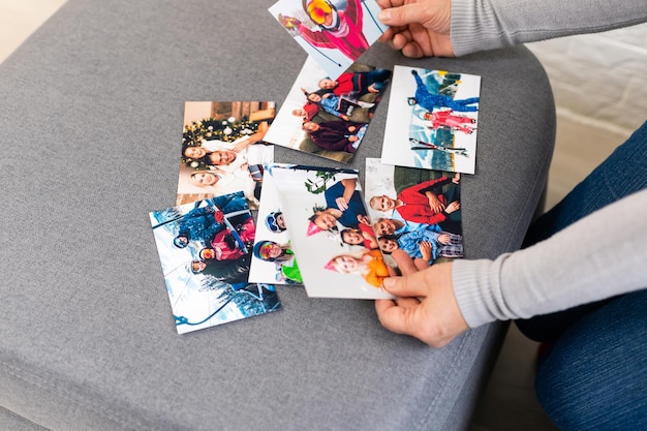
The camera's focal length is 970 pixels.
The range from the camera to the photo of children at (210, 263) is 1011 mm.
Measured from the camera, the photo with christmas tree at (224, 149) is 1092 mm away.
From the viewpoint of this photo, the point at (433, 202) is 1054 mm away.
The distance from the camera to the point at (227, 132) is 1104 mm.
